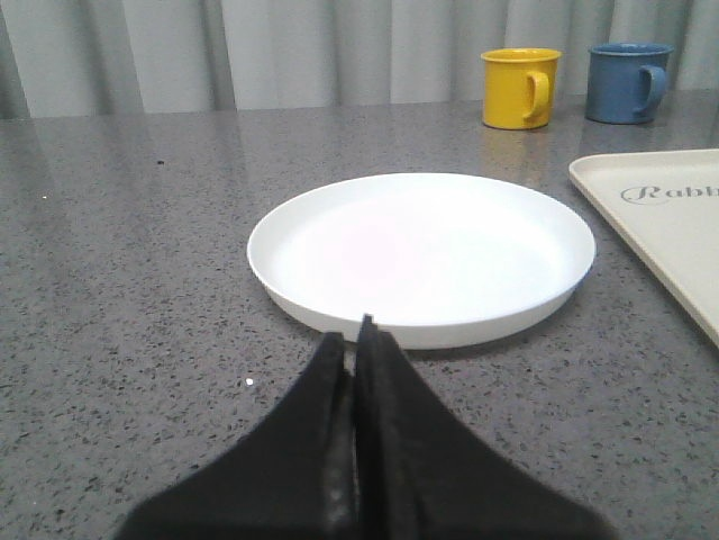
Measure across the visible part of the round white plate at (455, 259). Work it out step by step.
Real size ≈ 16.8 cm
Opposite edges: (249, 261), (591, 261)
Apparent size = 591 − 249 = 342 px
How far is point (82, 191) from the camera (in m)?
0.450
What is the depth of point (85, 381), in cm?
23.2
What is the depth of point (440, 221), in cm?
35.7
